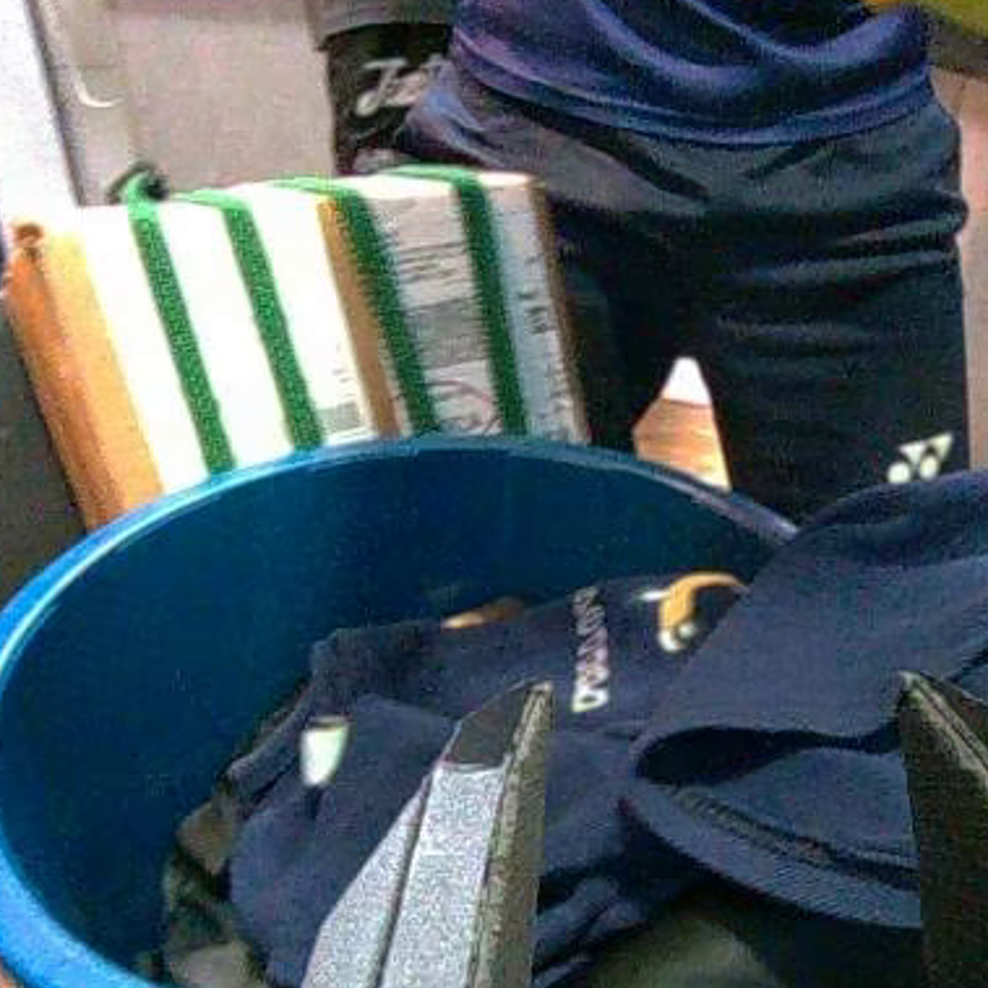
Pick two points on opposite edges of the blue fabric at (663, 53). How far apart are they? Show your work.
Actual size ≈ 28.6 cm
Edges: (454, 53), (924, 53)
Size in the image = 924 - 454 = 470 px
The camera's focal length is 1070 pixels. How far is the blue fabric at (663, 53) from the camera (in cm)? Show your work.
Distance from the camera = focal length * actual size / size in the image = 1070 * 28.6 / 470 = 65.1 cm
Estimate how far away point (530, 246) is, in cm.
52.7
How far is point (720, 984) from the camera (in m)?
0.24
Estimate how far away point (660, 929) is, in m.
0.25
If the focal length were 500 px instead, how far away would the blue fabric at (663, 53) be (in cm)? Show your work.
Distance from the camera = focal length * actual size / size in the image = 500 * 28.6 / 470 = 30.4 cm
